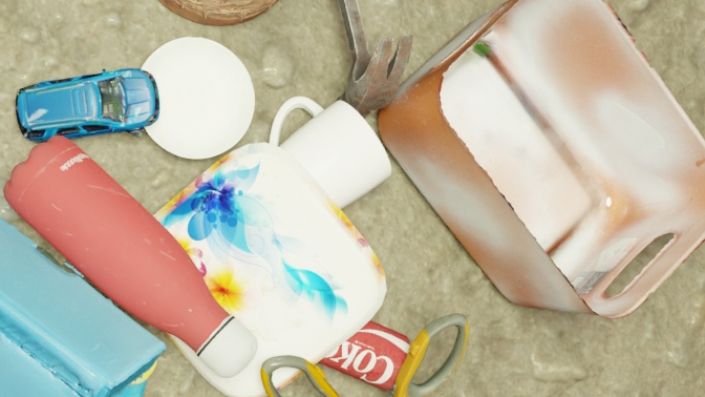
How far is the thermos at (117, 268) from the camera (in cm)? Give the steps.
Edge pixels: (25, 159), (246, 366)
Actual size across the line of sight ≈ 24.3 cm
Apparent size = √((246 - 25)² + (366 - 159)²) = 303 px
Focal length ≈ 960 px
Distance = focal length · actual size / apparent size = 960 · 24.3 / 303 = 77.0 cm
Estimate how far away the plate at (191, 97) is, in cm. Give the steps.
Edge pixels: (197, 37), (197, 159)
Actual size across the line of sight ≈ 10.6 cm
Apparent size = 159 - 37 = 122 px
Distance = focal length · actual size / apparent size = 960 · 10.6 / 122 = 83.4 cm
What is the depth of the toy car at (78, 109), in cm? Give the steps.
Edge pixels: (16, 112), (158, 97)
Actual size across the line of sight ≈ 11.7 cm
Apparent size = √((158 - 16)² + (112 - 97)²) = 143 px
Distance = focal length · actual size / apparent size = 960 · 11.7 / 143 = 78.5 cm
